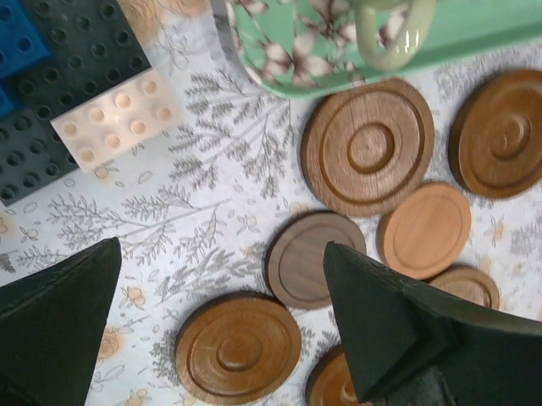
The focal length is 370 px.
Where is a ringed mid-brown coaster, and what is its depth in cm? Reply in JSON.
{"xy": [369, 135], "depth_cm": 28.4}
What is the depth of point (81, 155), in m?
0.199
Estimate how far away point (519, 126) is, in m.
0.306
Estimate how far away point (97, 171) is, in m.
0.250
